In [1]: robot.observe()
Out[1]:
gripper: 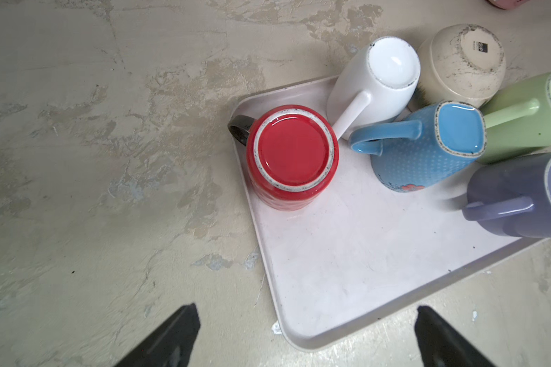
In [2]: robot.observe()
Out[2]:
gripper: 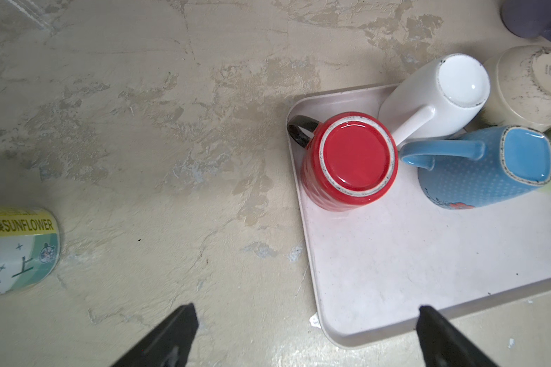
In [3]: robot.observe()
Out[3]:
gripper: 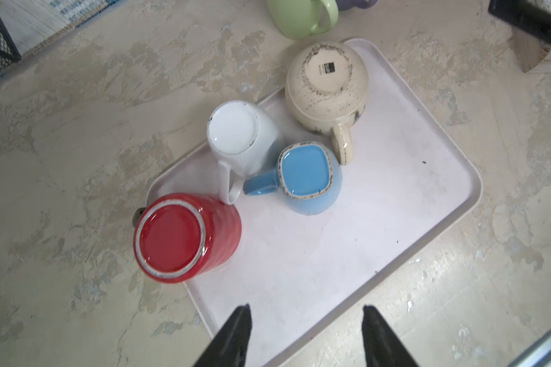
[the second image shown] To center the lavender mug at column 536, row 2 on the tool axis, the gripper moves 30.1 centimeters right and 12.4 centimeters up.
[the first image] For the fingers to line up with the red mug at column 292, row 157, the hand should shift 1.3 centimeters left.
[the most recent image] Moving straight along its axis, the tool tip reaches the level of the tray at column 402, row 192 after 19.5 centimeters.
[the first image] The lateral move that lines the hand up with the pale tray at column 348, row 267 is 4.4 centimeters right.
